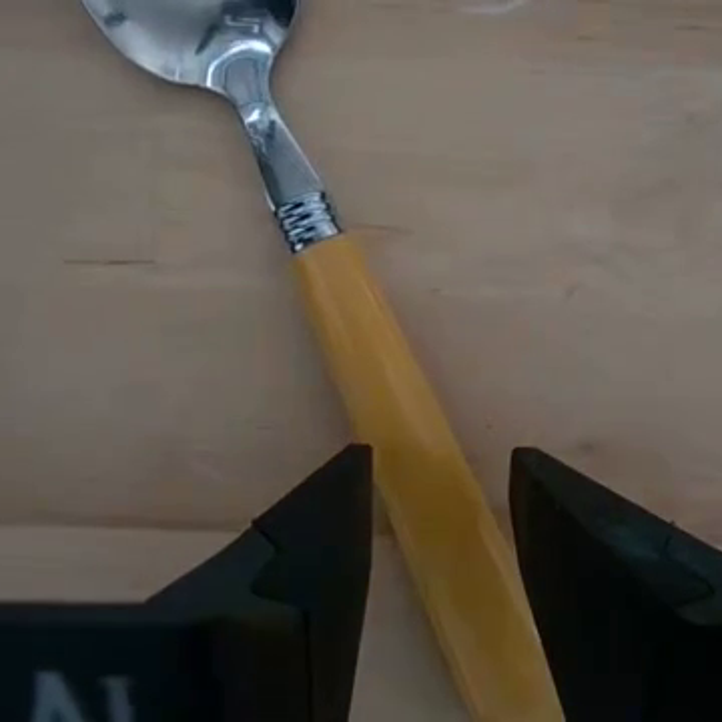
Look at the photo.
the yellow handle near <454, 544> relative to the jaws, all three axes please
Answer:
right: 0.001m; down: 0.012m; back: 0.001m
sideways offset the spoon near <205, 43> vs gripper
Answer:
left: 0.045m
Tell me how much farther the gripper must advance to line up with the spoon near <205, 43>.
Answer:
0.037m
